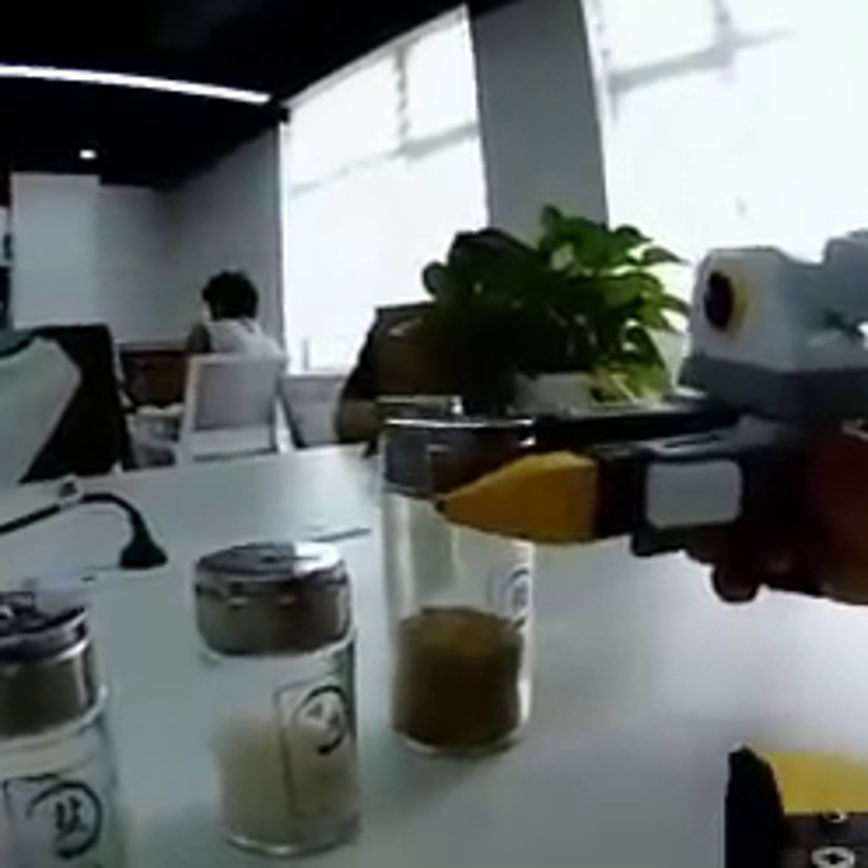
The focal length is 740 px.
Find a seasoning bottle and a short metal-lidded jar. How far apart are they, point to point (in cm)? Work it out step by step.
Seasoning bottle: at (274, 603), depth ≈ 19.3 cm
Short metal-lidded jar: at (460, 586), depth ≈ 24.3 cm
Difference across the image ≈ 5.9 cm
Depth difference = 24.3 - 19.3 = 5.0 cm
Straight-line distance = √(difference across the image² + depth difference²) = √(5.9² + 5.0²) = 7.7 cm
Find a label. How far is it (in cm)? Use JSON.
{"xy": [64, 813], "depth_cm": 14.5}
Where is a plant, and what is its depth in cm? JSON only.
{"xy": [568, 302], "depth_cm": 92.5}
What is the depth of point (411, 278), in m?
3.583
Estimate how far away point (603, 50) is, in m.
2.514
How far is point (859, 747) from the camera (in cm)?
20.3
